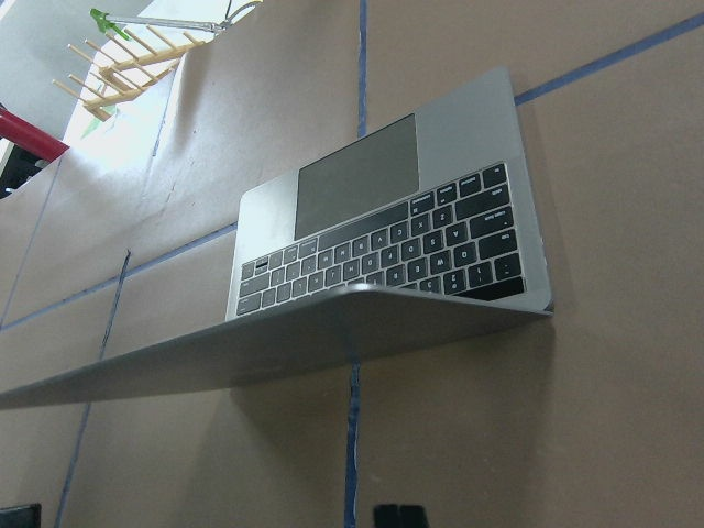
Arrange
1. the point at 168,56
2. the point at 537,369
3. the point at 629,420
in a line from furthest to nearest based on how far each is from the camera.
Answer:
the point at 168,56, the point at 537,369, the point at 629,420

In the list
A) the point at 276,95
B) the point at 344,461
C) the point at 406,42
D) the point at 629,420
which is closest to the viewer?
the point at 629,420

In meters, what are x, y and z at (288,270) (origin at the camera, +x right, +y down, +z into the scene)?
(-0.059, 0.007, 0.468)

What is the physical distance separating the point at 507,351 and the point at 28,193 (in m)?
1.19

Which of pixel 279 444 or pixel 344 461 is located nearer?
pixel 344 461

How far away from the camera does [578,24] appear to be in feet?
1.27

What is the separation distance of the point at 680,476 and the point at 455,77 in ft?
1.12

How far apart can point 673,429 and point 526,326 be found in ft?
0.31

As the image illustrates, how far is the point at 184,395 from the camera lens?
501 mm

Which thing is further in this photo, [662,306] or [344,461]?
[344,461]

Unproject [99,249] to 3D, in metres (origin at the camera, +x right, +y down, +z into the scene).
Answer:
(-0.385, -0.020, 0.772)

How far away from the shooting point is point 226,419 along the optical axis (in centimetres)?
45.1

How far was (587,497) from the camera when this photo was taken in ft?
0.86

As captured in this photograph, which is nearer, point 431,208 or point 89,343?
point 431,208

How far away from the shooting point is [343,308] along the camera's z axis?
159mm

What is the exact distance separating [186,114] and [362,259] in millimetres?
494

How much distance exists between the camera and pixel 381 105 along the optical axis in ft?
1.63

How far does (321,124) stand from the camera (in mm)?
544

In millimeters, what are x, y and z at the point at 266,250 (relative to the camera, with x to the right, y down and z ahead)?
(-85, -12, 501)

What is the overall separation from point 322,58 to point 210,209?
0.731 feet

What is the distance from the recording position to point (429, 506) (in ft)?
1.02

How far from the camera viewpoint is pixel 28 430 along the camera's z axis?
2.230 feet

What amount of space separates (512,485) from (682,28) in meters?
0.31
